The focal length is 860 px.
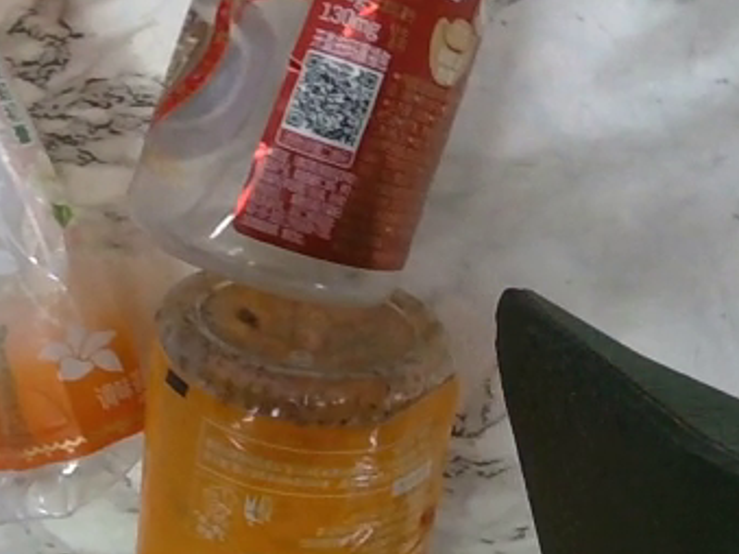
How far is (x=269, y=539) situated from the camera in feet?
0.52

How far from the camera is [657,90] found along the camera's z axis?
0.588 ft

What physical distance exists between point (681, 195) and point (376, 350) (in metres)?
0.07

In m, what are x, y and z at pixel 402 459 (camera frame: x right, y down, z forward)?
(0.006, 0.033, 0.161)

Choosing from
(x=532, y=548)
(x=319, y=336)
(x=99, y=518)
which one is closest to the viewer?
(x=319, y=336)

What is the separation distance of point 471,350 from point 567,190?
0.140 feet

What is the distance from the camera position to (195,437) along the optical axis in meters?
0.16

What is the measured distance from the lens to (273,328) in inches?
6.54

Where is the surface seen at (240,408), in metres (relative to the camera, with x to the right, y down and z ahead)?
(-0.023, 0.023, 0.151)

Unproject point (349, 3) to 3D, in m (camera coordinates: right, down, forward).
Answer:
(-0.003, -0.044, 0.133)

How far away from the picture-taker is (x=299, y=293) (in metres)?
0.15

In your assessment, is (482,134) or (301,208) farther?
(482,134)

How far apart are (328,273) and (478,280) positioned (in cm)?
6.1

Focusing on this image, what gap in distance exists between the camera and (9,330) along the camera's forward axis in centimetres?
18.8

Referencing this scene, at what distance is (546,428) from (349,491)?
1.74 inches

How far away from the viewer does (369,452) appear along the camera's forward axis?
156 millimetres

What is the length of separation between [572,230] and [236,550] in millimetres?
96

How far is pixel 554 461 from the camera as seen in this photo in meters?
0.12

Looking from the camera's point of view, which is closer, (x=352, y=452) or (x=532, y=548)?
(x=352, y=452)

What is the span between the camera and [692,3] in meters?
0.17

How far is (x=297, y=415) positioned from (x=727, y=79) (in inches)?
4.26

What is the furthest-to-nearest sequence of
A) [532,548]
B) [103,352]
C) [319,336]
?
[532,548] > [103,352] > [319,336]

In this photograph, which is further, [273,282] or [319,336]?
[319,336]
